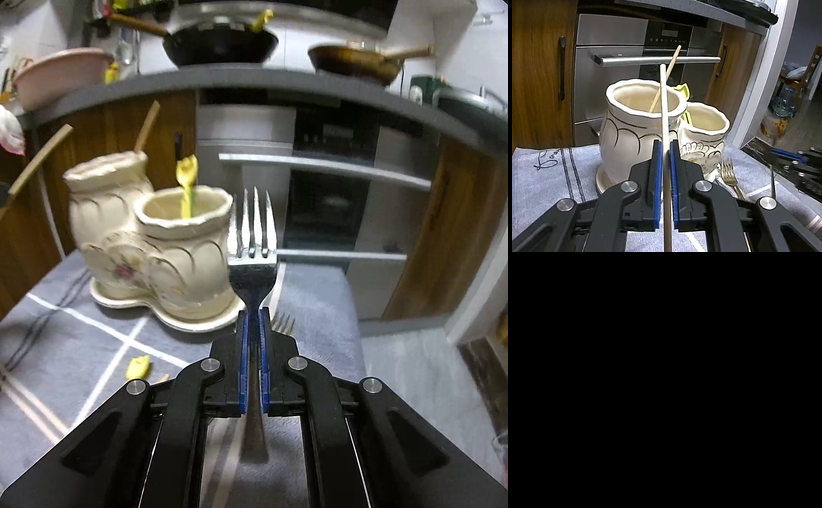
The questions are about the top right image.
The range from the camera to the thin wooden chopstick at pixel (665, 119) is 0.14 m.
From the camera, the spot at pixel (593, 67) is more distant than the taller cream ceramic pot at pixel (633, 135) by 0.28 m.
Checking the spot at pixel (562, 102) against the spot at pixel (686, 188), the farther from the camera turns out to be the spot at pixel (562, 102).
